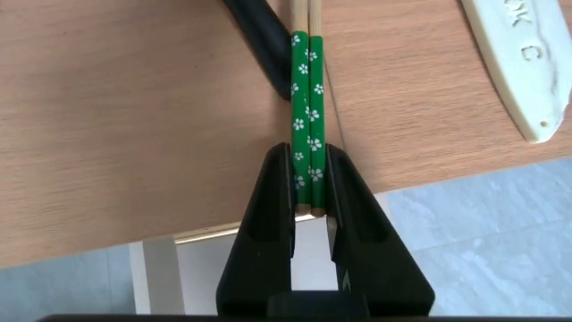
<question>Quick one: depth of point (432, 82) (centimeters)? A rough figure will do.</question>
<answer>Close to 15 cm.</answer>
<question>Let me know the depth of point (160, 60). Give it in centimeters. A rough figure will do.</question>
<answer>Somewhere near 15 cm.</answer>
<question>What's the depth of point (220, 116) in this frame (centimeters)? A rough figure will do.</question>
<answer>Close to 14 cm.</answer>
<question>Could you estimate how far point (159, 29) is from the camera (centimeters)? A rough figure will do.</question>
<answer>About 15 cm from the camera.</answer>
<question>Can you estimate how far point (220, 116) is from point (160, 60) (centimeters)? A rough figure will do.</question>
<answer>Just about 4 cm.</answer>
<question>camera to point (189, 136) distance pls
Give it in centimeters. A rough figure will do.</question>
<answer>About 14 cm from the camera.</answer>
